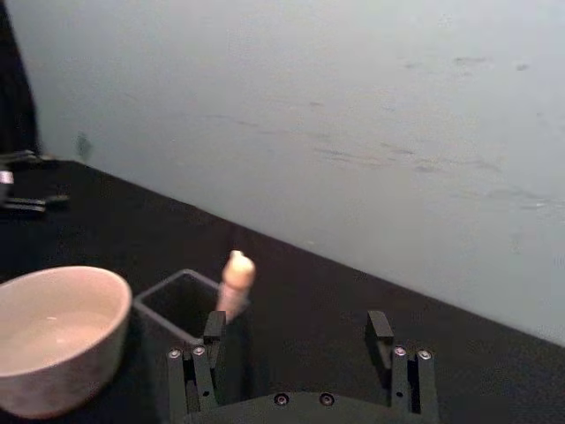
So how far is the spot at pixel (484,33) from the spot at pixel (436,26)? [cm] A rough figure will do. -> ~5 centimeters.
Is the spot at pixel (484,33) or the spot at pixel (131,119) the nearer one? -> The spot at pixel (484,33).
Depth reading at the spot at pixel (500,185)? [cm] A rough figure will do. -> ~37 centimeters.
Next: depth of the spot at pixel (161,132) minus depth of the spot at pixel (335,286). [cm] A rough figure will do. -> ~19 centimeters.
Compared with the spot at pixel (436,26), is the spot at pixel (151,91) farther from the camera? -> Yes.
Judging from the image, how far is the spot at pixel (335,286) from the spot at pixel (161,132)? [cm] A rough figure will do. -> ~43 centimeters.
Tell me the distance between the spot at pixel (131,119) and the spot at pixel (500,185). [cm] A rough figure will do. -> ~63 centimeters.
